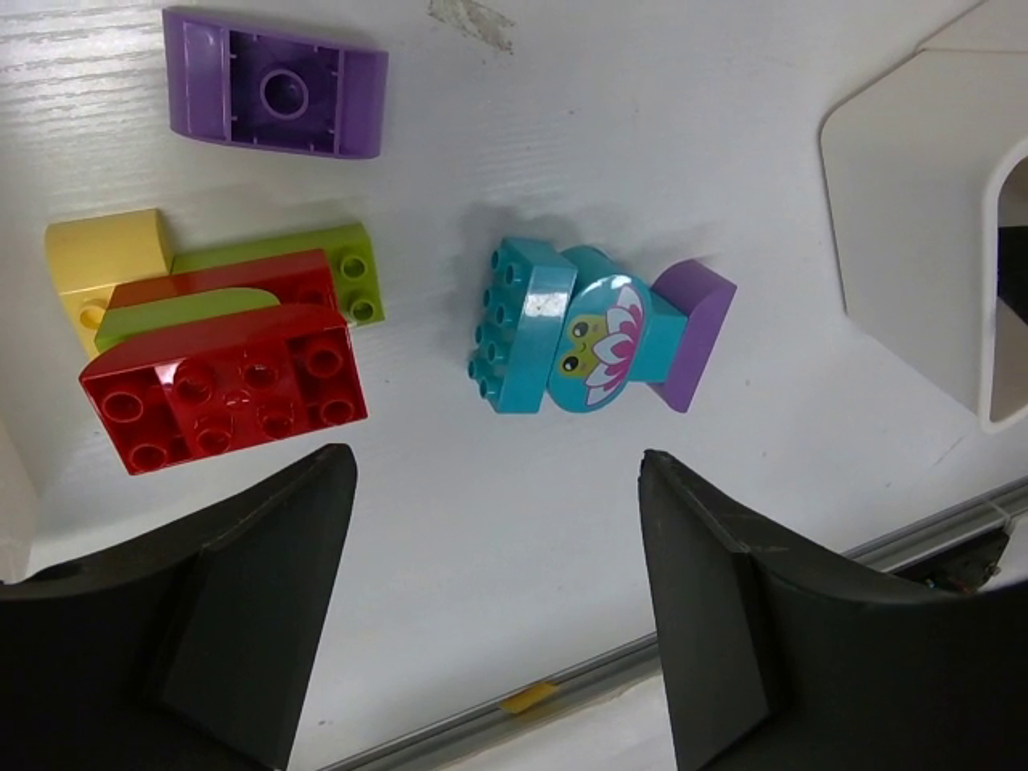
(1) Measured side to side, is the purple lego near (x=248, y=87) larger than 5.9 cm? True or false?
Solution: False
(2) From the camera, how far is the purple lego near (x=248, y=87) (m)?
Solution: 0.177 m
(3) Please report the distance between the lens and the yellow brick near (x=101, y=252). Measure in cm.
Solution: 19.0 cm
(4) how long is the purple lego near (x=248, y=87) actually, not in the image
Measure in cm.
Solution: 6.0 cm
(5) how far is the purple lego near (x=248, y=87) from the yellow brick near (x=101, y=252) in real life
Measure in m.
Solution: 0.068 m
